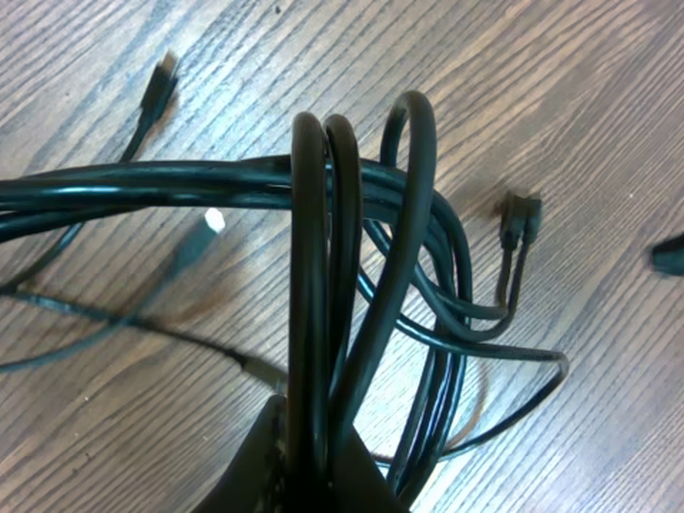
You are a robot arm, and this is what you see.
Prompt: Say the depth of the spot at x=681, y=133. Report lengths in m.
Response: 0.315 metres

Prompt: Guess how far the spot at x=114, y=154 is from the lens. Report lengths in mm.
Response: 221 millimetres

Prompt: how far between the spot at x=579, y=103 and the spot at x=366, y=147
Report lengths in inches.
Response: 5.5 inches

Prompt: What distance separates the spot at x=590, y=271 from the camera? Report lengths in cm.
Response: 30.6 centimetres

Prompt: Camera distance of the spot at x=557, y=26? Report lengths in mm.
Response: 283 millimetres

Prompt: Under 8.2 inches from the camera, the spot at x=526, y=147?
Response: no

